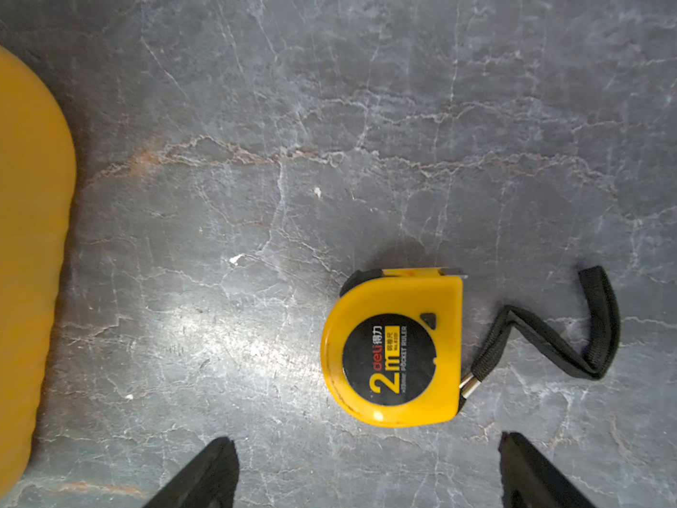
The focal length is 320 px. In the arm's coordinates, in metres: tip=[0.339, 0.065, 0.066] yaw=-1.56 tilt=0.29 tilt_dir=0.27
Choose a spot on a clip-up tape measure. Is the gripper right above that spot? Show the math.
Clip-up tape measure: pixel (392, 329)
Spot straight below the gripper: (373, 402)
Error right in the image ≈ 0.006 m
Error up in the image ≈ 0.029 m
Image right, in the arm's axes = (cos(yaw), sin(yaw)) = (cos(-1.56), sin(-1.56)) = (0.011, -1.000)
Image up, in the arm's axes = (-sin(yaw), cos(yaw)) = (1.000, 0.011)
Move = error right * image right + error up * image up = 0.006 * (0.011, -1.000) + 0.029 * (1.000, 0.011) = (0.029, -0.006) m
Target = tip + move = (0.339, 0.065) + (0.029, -0.006) = (0.368, 0.059) m
Distance to move = sqrt(0.029^2 + (-0.006)^2) = 0.030 m
Lined up (within 0.02 m)? 0.030 >= 0.02, so no
